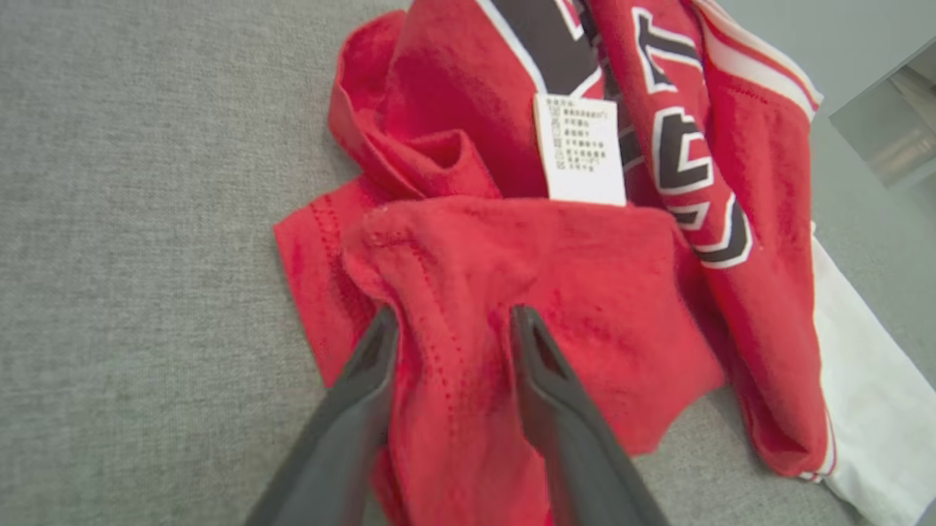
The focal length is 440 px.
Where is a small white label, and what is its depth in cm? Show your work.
Pixel: (576, 121)
Edges: (573, 97), (585, 201)
Size in pixels = sqrt((585 - 573)^2 + (201 - 97)^2) = 105 px
Real size: about 3.0 cm
Distance = focal length * real size / size in pixels = 440 * 3.0 / 105 = 12.6 cm
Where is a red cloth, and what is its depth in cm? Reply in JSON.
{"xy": [438, 239], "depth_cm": 10.5}
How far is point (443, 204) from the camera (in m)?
0.109
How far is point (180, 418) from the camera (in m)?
0.092
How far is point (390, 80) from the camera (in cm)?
12.6
